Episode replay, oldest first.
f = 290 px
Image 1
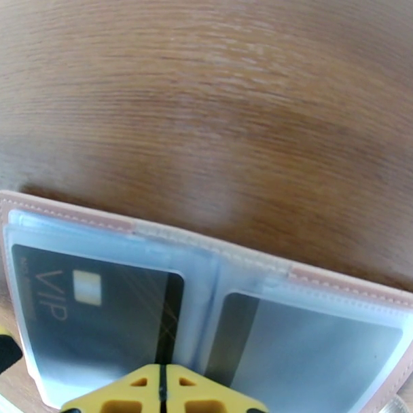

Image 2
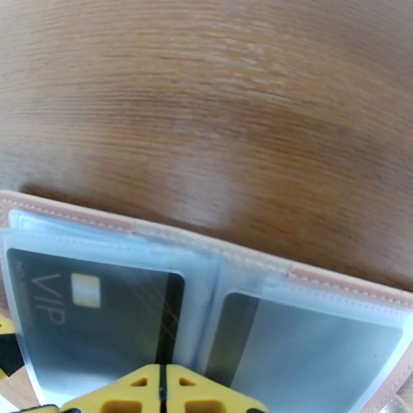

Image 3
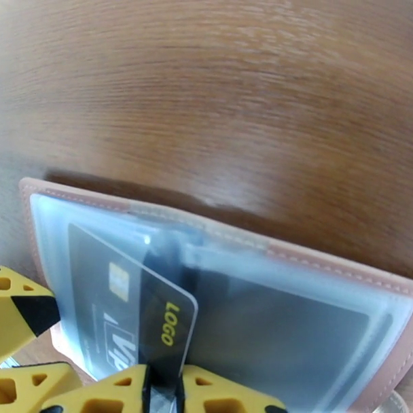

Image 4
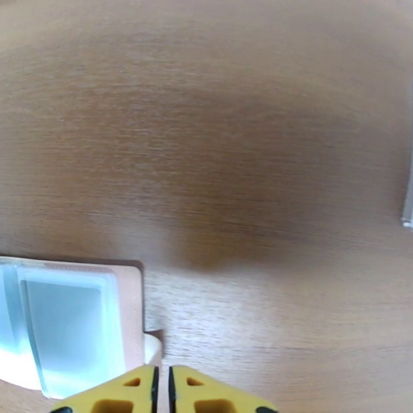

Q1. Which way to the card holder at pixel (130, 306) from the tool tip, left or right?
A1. left

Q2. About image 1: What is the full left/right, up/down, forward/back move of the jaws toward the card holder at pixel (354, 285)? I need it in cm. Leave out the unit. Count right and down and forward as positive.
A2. [4.5, -4.3, -1.0]

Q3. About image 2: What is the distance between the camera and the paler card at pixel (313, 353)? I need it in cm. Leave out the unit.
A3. 6.7

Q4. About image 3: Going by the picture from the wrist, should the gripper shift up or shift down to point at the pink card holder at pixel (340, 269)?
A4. up

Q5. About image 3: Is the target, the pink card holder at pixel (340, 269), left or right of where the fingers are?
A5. right

